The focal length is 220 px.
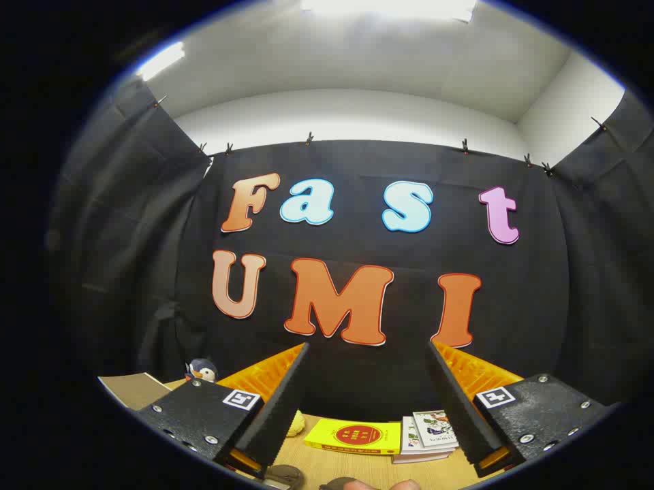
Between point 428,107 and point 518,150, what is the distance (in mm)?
904

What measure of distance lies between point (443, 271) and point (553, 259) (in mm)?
583

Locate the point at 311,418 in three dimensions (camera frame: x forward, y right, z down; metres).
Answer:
(0.506, -0.091, 0.627)

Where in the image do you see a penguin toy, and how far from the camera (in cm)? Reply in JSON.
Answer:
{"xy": [201, 371], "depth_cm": 53.5}

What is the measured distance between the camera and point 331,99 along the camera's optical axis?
5.237 feet

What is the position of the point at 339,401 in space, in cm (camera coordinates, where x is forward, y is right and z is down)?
(62.1, 0.9, 64.3)

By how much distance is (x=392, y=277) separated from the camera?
744 millimetres

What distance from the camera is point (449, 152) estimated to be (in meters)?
0.94

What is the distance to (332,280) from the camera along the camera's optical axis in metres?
0.79

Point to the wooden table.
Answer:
(338, 463)

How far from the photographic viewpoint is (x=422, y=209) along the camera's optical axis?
82.5 centimetres

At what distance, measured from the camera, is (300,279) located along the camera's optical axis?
81.7 centimetres

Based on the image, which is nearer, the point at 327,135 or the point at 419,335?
the point at 419,335

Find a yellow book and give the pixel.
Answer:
(352, 436)

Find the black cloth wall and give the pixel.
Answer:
(597, 272)

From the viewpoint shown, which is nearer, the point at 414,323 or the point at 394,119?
the point at 414,323

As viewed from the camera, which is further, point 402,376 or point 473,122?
point 473,122

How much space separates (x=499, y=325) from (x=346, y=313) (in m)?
0.58

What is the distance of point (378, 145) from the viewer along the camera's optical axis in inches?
40.67

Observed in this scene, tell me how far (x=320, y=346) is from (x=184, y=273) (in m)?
0.88

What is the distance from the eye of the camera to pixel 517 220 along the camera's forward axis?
0.72m
